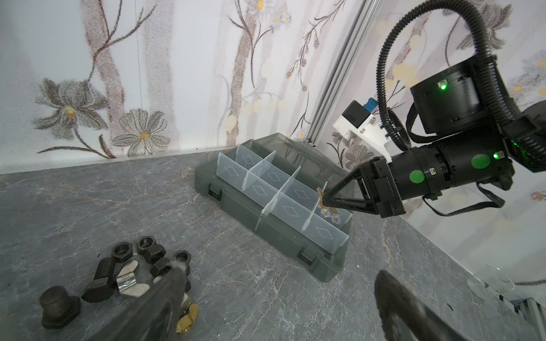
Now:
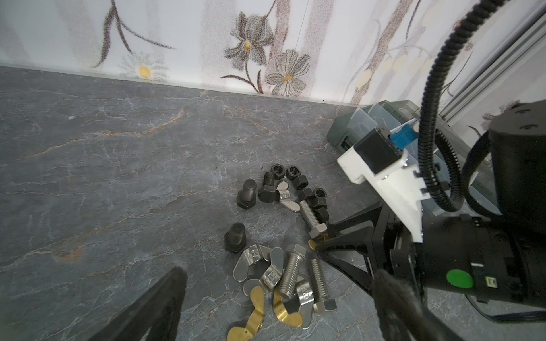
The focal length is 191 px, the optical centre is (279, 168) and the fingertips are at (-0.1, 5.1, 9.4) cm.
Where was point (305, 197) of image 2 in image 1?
[158, 271]
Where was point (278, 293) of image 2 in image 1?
out of view
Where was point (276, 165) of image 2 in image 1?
[118, 245]
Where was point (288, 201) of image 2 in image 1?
[132, 287]
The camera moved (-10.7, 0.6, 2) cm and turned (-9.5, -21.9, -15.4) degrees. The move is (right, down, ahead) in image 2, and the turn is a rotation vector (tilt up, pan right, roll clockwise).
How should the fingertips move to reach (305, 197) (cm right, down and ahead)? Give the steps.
Match in image 1: (158, 271)
Lens distortion: small
Corrected for the turn = (158, 271) rotated by (9.5, 21.9, 15.4) degrees = (233, 202)
Shift in x = 233 − 305 = -72 px
Pixels from centre = 233 − 279 = -46 px
Depth = (focal length × move right − pixels from centre × move ahead) ÷ shift = (191 × (-10.7) − (-46) × 2) ÷ (-72) = (-2043.7 − (-92)) ÷ (-72) = -1951.7 ÷ (-72) = 27.1 cm
Right of the camera ≈ 3.7 cm
Down from the camera ≈ 3.8 cm
From the fingertips = (right, down, depth) − fingertips = (3.7, 3.8, 27.1) − (-0.1, 5.1, 9.4) = (3.8, -1.3, 17.7) cm
Would closing now pinch that exact spot? no
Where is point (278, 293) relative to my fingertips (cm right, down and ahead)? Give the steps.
Match in image 1: out of view, so can't triangulate
Estimated depth ≈ 20.0 cm
Right of the camera ≈ -0.1 cm
Down from the camera ≈ 12.4 cm
From the fingertips = (right, down, depth) − fingertips = (-0.1, 12.4, 20.0) − (-0.1, 5.1, 9.4) = (0.0, 7.3, 10.6) cm
Would closing now pinch that exact spot? no
